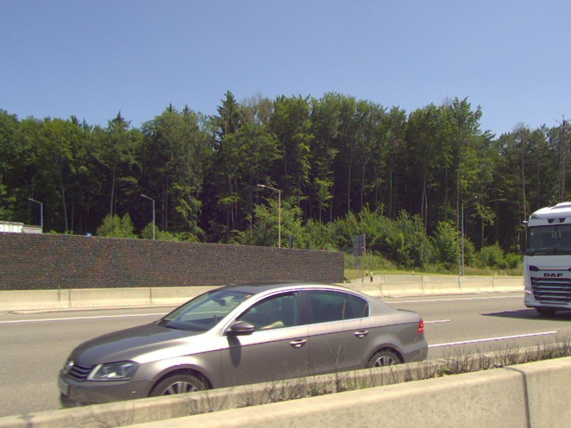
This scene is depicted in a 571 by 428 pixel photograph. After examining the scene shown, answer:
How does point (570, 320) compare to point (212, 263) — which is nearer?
point (570, 320)

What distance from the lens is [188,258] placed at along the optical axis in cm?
2922

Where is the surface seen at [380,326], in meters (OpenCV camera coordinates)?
(1.17, 1.35, 6.38)

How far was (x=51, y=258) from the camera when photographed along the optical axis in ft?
79.1

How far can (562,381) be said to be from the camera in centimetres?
325

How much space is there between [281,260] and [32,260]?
52.5ft

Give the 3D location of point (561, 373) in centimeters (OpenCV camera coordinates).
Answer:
(170, 95, 325)

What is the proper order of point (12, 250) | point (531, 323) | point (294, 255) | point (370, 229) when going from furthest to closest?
point (370, 229) → point (294, 255) → point (12, 250) → point (531, 323)

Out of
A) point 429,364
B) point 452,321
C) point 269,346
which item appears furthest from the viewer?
point 452,321

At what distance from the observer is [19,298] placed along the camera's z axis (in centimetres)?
1971

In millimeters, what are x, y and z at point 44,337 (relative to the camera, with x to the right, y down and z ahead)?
(-5644, 2791, 11568)

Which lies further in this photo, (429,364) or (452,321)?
(452,321)

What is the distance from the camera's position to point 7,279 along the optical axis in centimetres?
2292

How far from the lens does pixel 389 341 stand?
6429 mm

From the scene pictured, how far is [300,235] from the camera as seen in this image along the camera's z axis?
223 ft

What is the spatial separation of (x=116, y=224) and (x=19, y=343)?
68.3 metres

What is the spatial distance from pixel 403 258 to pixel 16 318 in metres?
55.2

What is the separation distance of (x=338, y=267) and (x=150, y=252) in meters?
15.5

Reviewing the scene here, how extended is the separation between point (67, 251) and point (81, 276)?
1.42 meters

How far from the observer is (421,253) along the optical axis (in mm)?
66669

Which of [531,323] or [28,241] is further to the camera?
[28,241]

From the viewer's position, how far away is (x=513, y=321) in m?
14.9

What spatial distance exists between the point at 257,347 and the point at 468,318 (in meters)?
3.31
